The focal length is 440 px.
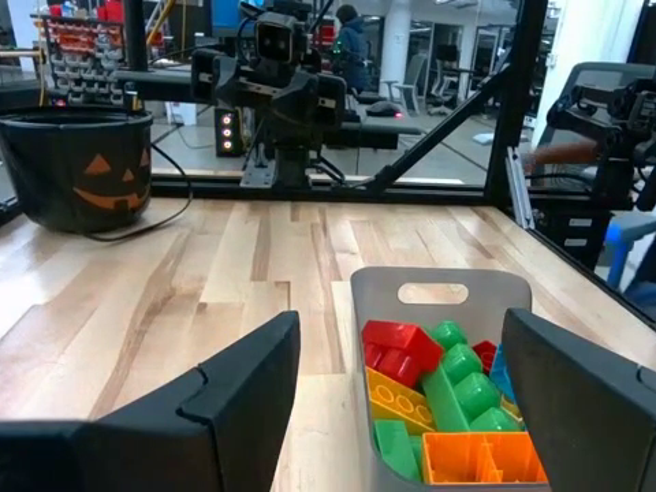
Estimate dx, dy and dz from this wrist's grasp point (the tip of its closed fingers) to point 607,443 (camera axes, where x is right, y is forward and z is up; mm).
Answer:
(23, -46, -10)

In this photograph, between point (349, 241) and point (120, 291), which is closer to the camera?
point (120, 291)

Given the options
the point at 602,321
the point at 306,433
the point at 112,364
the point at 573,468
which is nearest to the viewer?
the point at 573,468

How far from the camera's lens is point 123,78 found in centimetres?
115.5

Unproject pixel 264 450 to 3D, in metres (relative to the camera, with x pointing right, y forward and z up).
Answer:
(-0.012, 0.082, -0.037)

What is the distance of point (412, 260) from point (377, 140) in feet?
2.237

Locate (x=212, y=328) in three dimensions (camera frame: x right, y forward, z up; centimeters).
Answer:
(-10.1, 39.8, -7.3)

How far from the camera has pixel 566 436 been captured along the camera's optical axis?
7.4 centimetres

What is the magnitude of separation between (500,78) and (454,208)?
22.0 centimetres

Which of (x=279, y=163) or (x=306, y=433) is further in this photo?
(x=279, y=163)

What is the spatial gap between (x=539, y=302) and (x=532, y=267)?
0.100 m

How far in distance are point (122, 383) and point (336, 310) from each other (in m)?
0.191

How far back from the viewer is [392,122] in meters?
1.214

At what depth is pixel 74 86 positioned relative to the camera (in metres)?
4.702

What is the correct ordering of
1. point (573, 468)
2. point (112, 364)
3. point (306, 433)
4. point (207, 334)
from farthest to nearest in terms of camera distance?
1. point (207, 334)
2. point (112, 364)
3. point (306, 433)
4. point (573, 468)

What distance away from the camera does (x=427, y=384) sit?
0.959ft

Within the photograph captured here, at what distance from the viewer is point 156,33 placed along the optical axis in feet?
3.966

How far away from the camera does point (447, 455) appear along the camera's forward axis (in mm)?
220

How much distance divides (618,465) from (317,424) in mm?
259

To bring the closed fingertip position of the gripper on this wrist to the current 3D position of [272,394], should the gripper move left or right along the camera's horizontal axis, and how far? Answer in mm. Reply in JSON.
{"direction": "left", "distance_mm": 30}

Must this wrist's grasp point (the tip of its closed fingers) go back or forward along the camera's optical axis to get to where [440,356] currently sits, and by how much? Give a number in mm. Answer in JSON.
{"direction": "forward", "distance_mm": 196}

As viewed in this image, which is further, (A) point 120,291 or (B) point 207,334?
(A) point 120,291

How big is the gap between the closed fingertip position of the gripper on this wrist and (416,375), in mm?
204

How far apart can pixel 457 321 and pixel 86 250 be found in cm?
42.3

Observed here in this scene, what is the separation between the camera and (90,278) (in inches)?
18.59

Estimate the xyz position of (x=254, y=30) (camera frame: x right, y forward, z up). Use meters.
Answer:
(-0.086, 0.538, 0.257)

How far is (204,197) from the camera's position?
2.358ft
